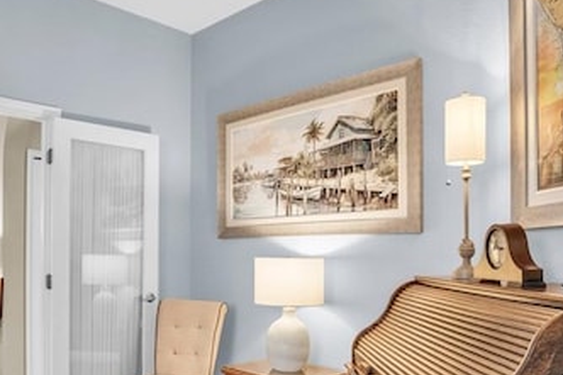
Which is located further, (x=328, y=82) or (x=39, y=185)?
(x=39, y=185)

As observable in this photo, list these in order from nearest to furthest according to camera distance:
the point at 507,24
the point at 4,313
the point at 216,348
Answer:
the point at 507,24 < the point at 216,348 < the point at 4,313

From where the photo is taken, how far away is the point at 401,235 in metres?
2.71

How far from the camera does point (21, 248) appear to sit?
3988mm

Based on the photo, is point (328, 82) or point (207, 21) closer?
point (328, 82)

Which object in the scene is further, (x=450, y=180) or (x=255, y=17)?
(x=255, y=17)

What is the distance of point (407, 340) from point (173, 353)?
181 cm

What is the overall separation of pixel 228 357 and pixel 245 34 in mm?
2235

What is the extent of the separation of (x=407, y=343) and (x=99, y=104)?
2585mm

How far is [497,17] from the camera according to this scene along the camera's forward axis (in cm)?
234

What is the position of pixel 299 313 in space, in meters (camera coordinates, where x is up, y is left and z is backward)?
(-0.78, -0.10, -3.10)

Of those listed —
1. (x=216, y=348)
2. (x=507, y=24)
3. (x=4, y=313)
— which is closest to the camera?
(x=507, y=24)

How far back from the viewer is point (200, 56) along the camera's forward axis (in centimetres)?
396

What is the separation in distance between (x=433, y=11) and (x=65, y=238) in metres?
2.40

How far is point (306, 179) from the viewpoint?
317cm

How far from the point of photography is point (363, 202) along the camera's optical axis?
9.47 ft

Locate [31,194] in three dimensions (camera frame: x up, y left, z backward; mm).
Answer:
(-52, 2088, -4031)

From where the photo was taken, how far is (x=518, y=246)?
1611 mm

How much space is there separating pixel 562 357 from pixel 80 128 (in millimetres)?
2898

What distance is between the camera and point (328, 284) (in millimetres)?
2978

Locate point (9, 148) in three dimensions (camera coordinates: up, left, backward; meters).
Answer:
(0.33, 2.31, -4.13)

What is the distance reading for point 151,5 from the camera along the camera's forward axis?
3.58 m

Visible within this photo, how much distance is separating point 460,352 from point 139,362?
2.51 metres
